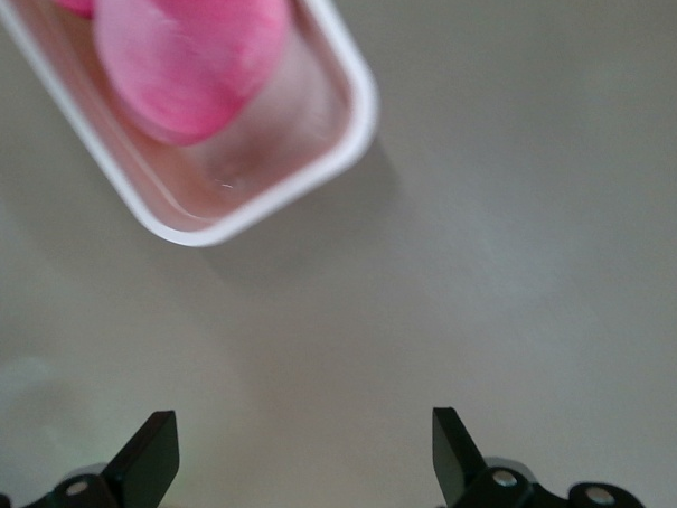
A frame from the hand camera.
(1) Which is closest to the camera between the point at (223, 48) and the point at (466, 11)?
Solution: The point at (223, 48)
(2) depth of the point at (623, 278)
[inches]
Solution: Around 19.8 inches
(3) depth of the point at (72, 216)
[inches]
Solution: Around 21.2 inches
(4) Under 50 inches from the camera, the point at (532, 443)?
Solution: Yes
(5) Using depth, how far is the point at (623, 278) from the point at (532, 443) in inches?
Solution: Around 9.4 inches
(6) Can you tell if the point at (320, 445) is more than 30 inches away from the camera?
Solution: No
